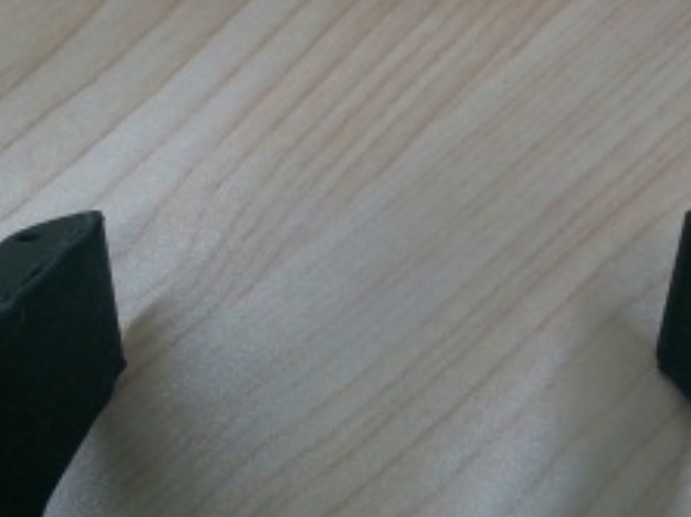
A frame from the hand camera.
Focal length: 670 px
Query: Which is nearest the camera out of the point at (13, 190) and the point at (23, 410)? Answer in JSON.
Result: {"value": "point at (23, 410)"}
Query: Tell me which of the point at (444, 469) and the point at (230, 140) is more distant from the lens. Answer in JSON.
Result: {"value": "point at (230, 140)"}
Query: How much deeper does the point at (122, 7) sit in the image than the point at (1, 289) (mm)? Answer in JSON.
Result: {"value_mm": 58}
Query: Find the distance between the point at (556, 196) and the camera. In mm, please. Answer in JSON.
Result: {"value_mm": 112}
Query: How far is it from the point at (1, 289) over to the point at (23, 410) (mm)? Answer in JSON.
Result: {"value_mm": 13}
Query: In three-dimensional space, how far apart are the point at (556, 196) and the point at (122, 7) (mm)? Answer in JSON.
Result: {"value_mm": 87}
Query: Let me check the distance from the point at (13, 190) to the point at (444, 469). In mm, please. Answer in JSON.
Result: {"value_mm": 83}
